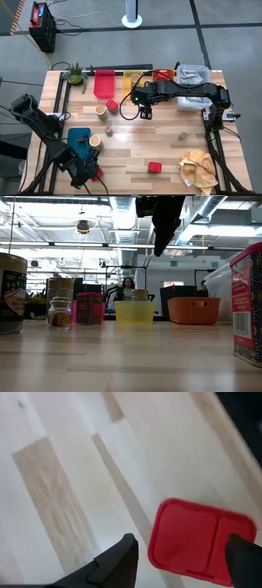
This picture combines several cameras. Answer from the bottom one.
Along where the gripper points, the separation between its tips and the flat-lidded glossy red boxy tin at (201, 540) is 2 cm.
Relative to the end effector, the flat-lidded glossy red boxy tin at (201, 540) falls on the right.
